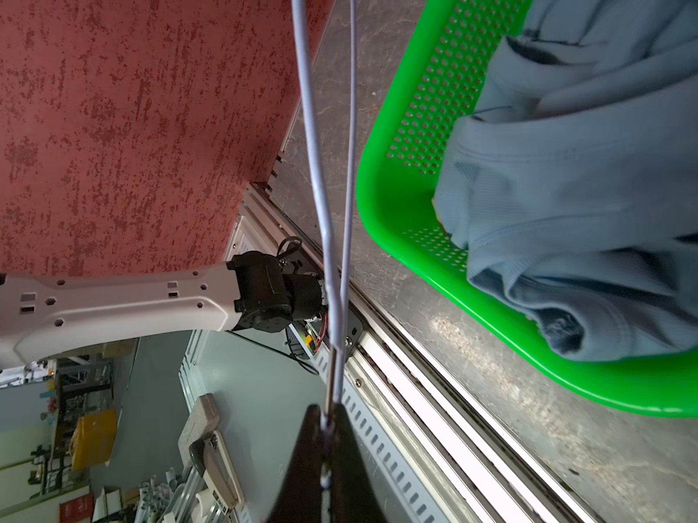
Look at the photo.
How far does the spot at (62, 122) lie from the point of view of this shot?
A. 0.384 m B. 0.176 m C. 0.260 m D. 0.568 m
A
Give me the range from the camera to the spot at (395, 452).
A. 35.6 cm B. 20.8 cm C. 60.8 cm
A
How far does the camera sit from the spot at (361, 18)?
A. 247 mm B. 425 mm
B
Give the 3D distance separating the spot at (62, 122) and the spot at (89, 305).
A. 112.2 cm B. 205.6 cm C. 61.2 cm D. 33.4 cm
D
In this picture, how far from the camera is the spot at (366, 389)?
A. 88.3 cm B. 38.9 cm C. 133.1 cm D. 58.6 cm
B
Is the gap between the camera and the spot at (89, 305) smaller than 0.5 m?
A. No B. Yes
B
